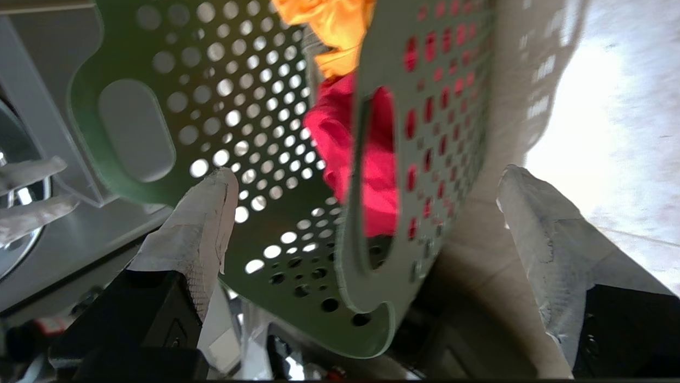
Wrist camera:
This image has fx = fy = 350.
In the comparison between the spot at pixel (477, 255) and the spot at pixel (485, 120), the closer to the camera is the spot at pixel (485, 120).
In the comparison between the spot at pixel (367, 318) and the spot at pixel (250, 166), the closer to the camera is the spot at pixel (367, 318).
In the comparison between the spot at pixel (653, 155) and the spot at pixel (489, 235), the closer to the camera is the spot at pixel (653, 155).
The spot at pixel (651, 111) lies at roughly 36.1 centimetres from the camera.
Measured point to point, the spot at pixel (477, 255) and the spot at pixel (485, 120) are 24.0 centimetres apart.
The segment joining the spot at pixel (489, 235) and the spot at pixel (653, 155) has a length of 22.6 centimetres.
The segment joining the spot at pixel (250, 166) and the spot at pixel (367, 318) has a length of 24.3 centimetres.
